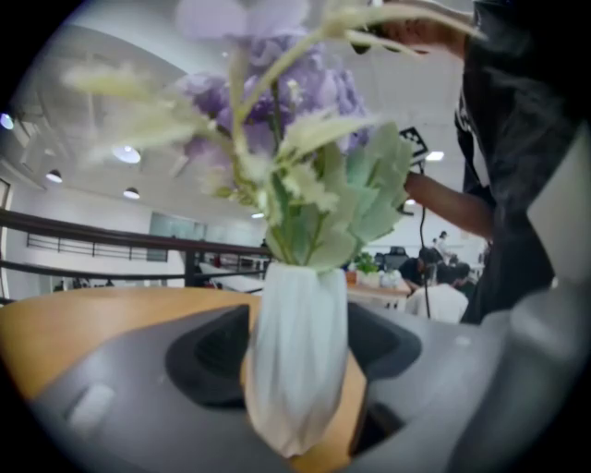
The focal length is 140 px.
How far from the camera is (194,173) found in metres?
4.18
